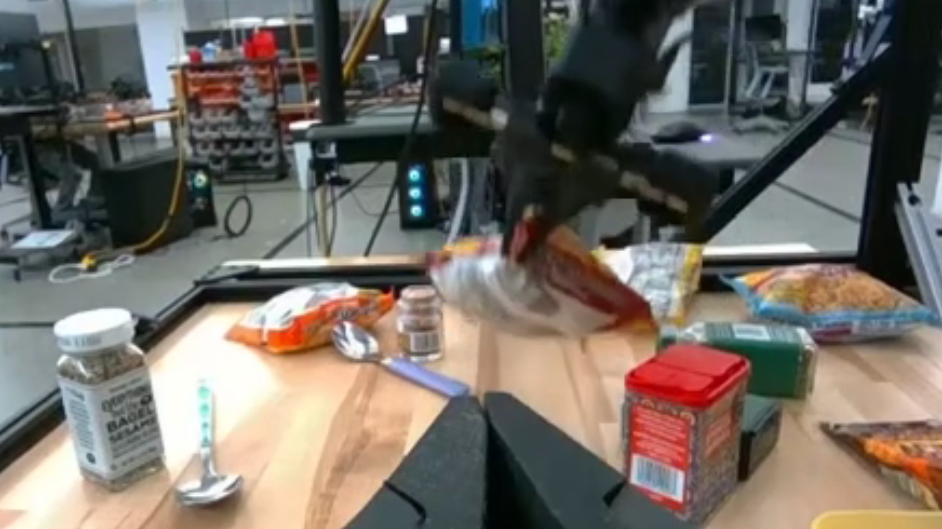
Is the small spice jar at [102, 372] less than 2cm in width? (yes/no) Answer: No
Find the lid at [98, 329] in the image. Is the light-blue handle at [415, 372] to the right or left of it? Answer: Right
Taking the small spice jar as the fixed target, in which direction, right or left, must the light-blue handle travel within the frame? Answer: Left
